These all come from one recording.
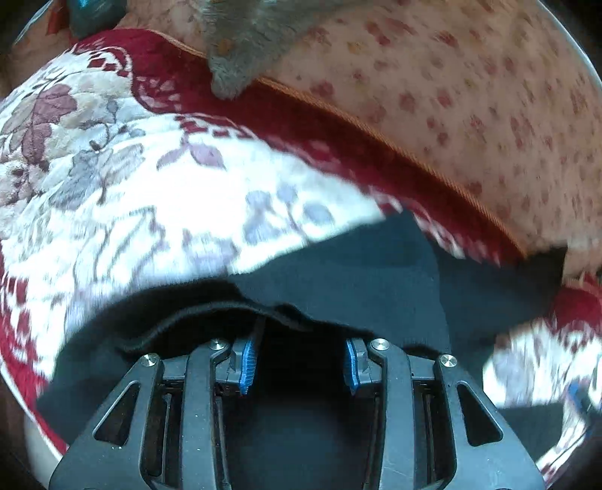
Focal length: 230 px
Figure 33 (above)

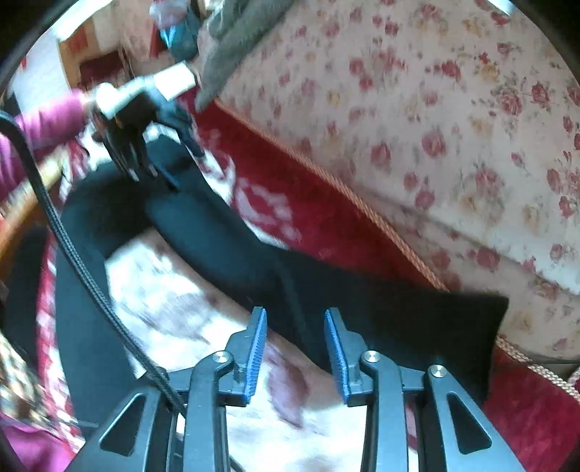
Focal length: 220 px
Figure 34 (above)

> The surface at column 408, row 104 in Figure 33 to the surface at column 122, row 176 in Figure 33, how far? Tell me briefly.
Close to 13.7 inches.
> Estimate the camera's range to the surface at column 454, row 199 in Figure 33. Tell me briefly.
Estimated at 10.6 inches.
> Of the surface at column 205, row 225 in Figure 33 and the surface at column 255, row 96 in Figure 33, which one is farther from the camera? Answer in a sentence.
The surface at column 255, row 96 in Figure 33 is farther.
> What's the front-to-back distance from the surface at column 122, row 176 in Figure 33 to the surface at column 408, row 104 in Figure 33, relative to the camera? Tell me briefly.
Looks like 2.6 inches.
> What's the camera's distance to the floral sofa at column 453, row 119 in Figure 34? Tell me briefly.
5.7 inches.
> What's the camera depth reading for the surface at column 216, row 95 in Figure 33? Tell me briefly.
Roughly 10.4 inches from the viewpoint.
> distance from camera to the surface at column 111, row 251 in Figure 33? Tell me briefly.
About 5.1 inches from the camera.
